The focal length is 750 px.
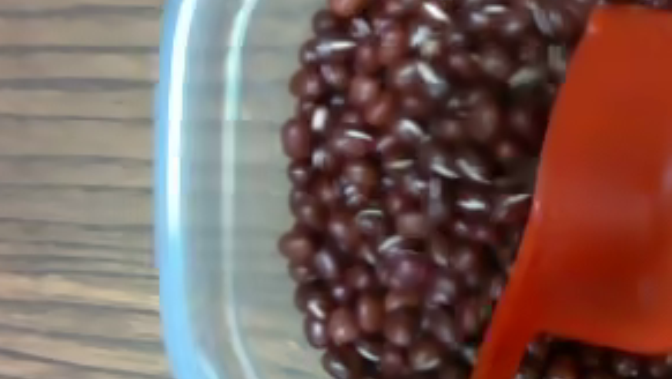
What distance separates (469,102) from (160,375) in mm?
120

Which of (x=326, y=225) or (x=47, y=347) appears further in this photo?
(x=47, y=347)

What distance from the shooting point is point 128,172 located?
208 millimetres

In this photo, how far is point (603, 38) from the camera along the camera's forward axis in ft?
0.409

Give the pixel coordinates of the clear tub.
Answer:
(227,33)

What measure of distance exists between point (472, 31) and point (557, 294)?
0.180 feet

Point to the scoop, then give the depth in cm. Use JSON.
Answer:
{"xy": [652, 172], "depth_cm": 11.8}

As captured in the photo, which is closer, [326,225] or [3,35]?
[326,225]

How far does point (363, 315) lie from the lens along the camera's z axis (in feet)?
0.496

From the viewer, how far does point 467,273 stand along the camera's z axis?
14.3 centimetres

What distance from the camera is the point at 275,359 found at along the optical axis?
8.00 inches

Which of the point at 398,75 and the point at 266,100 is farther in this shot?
the point at 266,100

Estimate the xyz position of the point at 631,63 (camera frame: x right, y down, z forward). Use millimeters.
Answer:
(50, -22, 122)

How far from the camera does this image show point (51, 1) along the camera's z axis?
8.16 inches

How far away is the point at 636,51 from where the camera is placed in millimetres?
122

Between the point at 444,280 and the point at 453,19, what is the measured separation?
2.00 inches

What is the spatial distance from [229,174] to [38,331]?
71 mm

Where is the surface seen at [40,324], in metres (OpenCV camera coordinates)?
(-0.078, 0.037, 0.219)

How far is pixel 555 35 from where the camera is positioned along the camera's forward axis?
140mm
